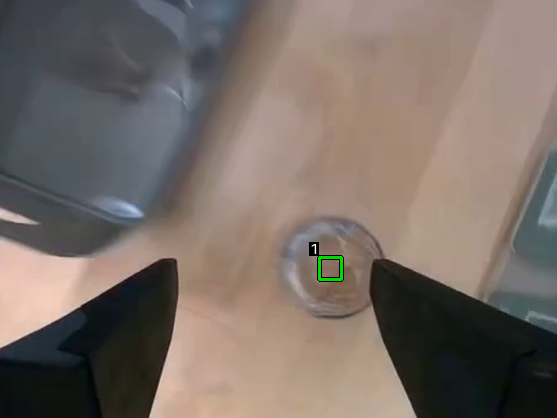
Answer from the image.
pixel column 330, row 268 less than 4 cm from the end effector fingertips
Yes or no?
No.
